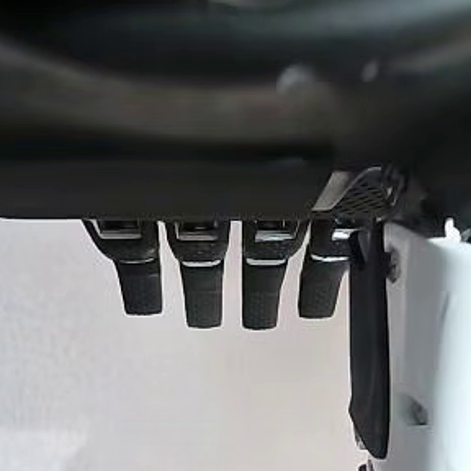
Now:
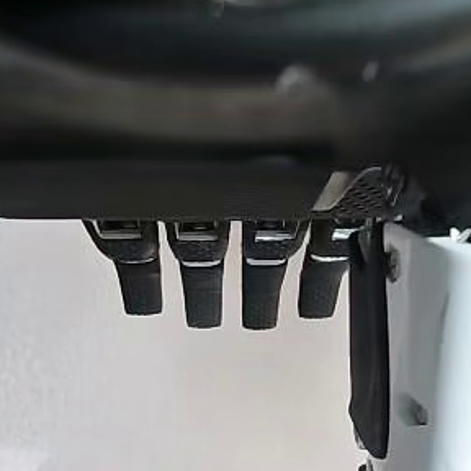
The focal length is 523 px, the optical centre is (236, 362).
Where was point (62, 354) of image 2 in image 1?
[99, 337]
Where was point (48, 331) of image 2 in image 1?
[84, 314]
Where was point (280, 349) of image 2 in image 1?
[315, 330]
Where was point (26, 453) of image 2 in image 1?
[66, 435]
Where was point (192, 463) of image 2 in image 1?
[228, 445]
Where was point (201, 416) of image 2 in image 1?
[237, 398]
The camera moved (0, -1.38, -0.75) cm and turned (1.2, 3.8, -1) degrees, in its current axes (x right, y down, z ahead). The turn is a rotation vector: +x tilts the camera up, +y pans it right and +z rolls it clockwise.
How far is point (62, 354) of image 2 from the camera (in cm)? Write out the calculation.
Match in image 1: (99, 337)
Lens distortion: small
With the camera's turn undone = (99, 337) rotated by (-1.2, -3.8, 1) degrees = (62, 345)
Parallax in y = 345 - 354 = -9 px, too small to triangulate
Estimated depth: about 83.3 cm
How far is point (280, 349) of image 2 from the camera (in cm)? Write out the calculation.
Match in image 1: (315, 330)
Lens distortion: small
With the camera's turn undone = (315, 330) rotated by (-1.2, -3.8, 1) degrees = (280, 342)
Parallax in y = 342 - 349 = -7 px, too small to triangulate
Estimated depth: about 128.3 cm
